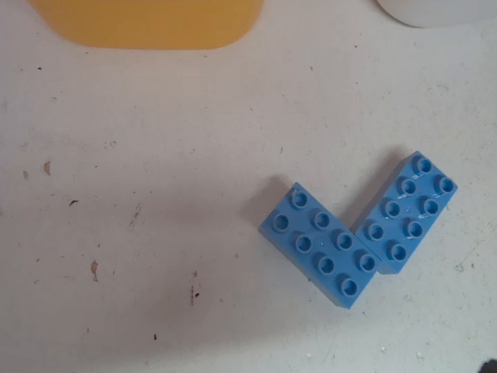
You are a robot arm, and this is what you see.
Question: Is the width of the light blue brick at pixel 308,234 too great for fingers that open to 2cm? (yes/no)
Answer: Yes.

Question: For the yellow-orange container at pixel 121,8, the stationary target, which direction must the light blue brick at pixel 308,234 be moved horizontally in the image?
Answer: left

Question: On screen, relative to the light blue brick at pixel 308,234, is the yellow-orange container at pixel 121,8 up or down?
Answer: up

